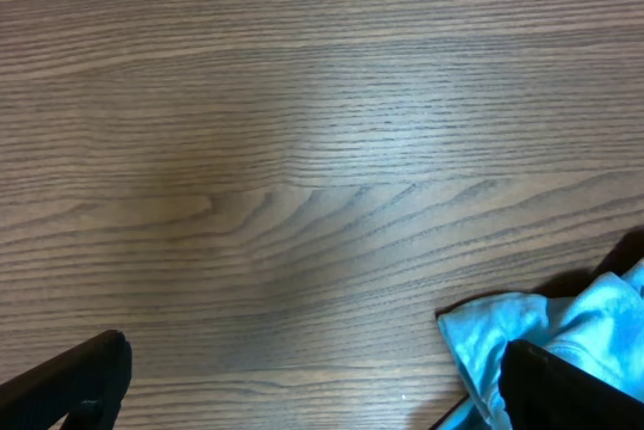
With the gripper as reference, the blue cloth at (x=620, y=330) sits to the right.
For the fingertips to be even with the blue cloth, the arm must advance 104 mm.
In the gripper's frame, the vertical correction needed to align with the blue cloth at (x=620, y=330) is 89 mm down.
